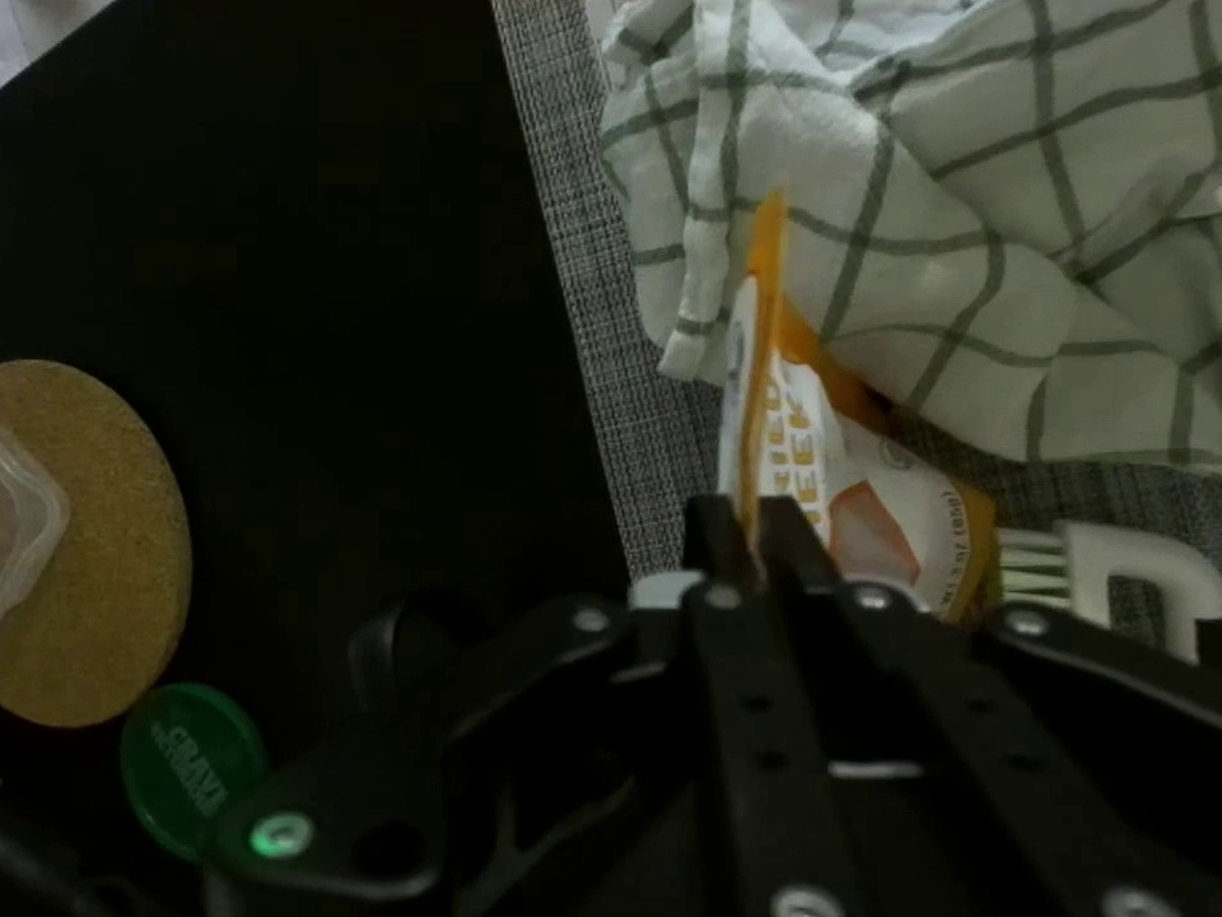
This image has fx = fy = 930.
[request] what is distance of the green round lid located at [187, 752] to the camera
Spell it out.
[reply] forty-five centimetres
